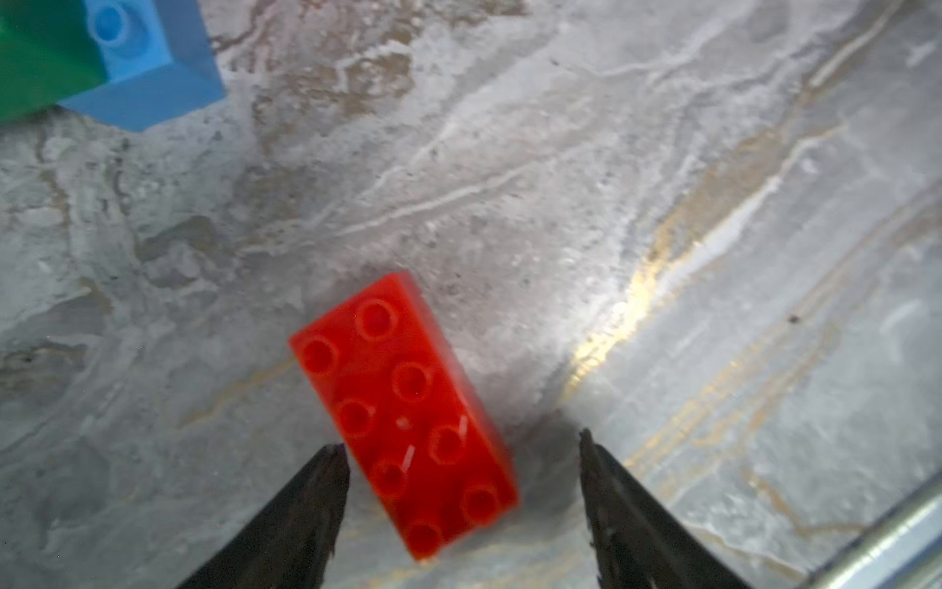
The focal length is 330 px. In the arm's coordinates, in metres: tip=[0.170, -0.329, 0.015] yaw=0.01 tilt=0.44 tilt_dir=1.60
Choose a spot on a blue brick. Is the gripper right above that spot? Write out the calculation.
Blue brick: at (148, 35)
Spot straight below the gripper: (463, 465)
Error right in the picture ≈ -0.075 m
Error up in the picture ≈ 0.106 m
Picture right, in the arm's axes = (cos(yaw), sin(yaw)) = (cos(0.01), sin(0.01)) = (1.000, 0.010)
Picture up, in the arm's axes = (-sin(yaw), cos(yaw)) = (-0.010, 1.000)
Move = error right · picture right + error up · picture up = -0.075 · (1.000, 0.010) + 0.106 · (-0.010, 1.000) = (-0.076, 0.105) m
New position = tip + move = (0.170, -0.329) + (-0.076, 0.105) = (0.094, -0.224) m
Distance to move = √((-0.076)² + 0.105²) = 0.130 m
Lined up (within 0.02 m)? 0.130 ≥ 0.02, so no
